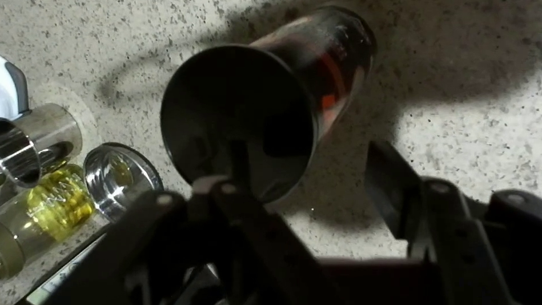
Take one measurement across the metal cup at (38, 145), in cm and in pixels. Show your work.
Real size ≈ 8.5 cm
Edges: (18, 118), (55, 168)
Apparent size = √((55 − 18)² + (168 − 118)²) = 62 px
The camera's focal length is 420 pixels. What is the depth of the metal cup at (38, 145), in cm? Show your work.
Depth = focal length × real size / apparent size = 420 × 8.5 / 62 = 57.6 cm
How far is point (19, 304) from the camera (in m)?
0.490
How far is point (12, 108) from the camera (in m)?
0.639
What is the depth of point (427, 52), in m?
0.349
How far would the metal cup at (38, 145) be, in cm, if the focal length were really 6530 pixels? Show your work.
Depth = focal length × real size / apparent size = 6530 × 8.5 / 62 = 895.2 cm
